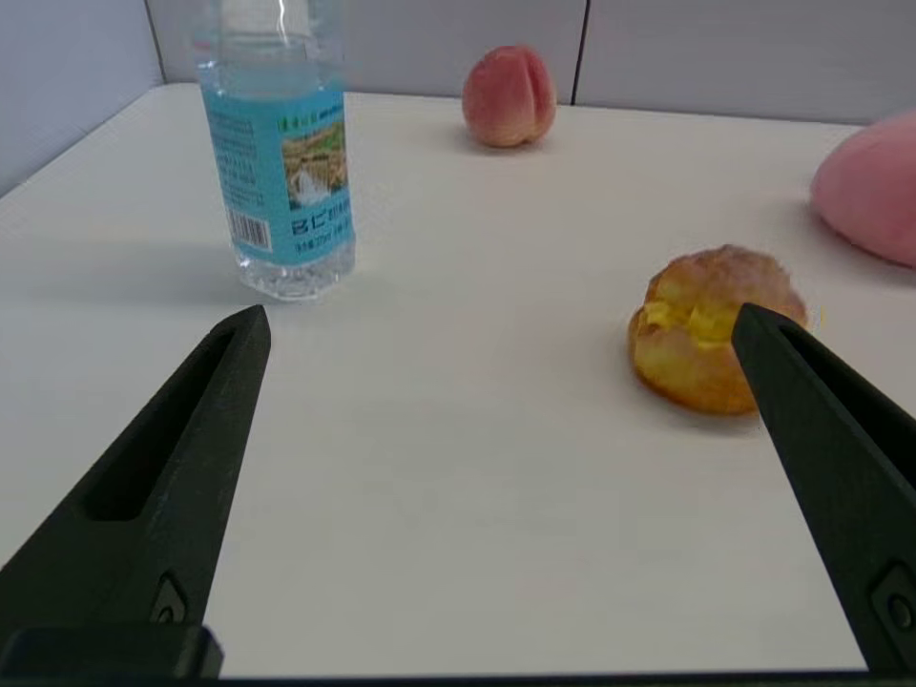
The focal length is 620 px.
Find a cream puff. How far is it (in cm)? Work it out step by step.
Position in the image: (702, 335)
Edges: (668, 400), (762, 252)
Span in the image = √((762 − 668)² + (400 − 252)²) = 175 px
Physical span ≈ 7.8 cm
Depth = focal length × physical span ÷ span in the image = 620 × 7.8 ÷ 175 = 27.6 cm
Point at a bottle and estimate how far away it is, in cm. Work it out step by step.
Position in the image: (281, 181)
Edges: (214, 156), (345, 138)
Span in the image = √((345 − 214)² + (156 − 138)²) = 132 px
Physical span ≈ 6.2 cm
Depth = focal length × physical span ÷ span in the image = 620 × 6.2 ÷ 132 = 29.1 cm
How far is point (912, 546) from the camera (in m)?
0.074
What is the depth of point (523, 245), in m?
0.389
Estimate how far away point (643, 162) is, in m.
0.506
